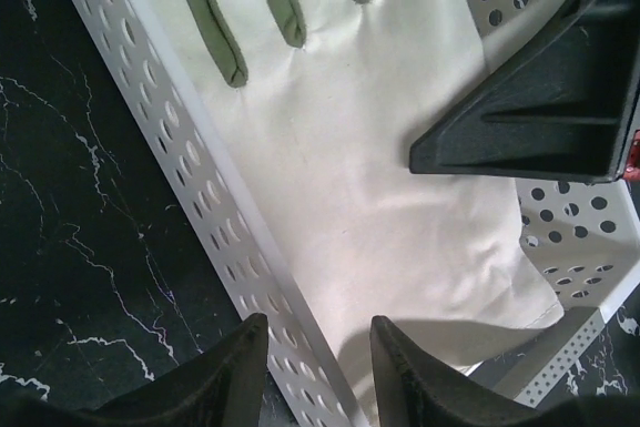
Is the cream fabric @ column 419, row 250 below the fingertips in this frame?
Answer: No.
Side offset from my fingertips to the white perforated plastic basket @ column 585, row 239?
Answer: Roughly 6.2in to the right for the white perforated plastic basket @ column 585, row 239.
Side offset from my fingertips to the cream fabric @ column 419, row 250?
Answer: Roughly 1.9in to the right for the cream fabric @ column 419, row 250.
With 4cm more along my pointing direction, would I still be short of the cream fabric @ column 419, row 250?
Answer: yes
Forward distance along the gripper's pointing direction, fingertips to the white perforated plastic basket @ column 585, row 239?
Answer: That'd be 3.9in.
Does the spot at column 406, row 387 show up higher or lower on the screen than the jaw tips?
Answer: In the image, the spot at column 406, row 387 appears lower than the jaw tips.
